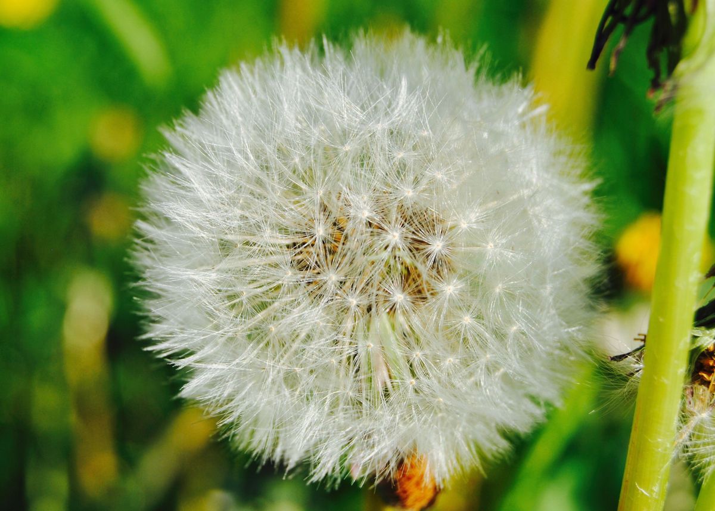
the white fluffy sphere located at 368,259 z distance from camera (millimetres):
95
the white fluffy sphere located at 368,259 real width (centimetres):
4.7
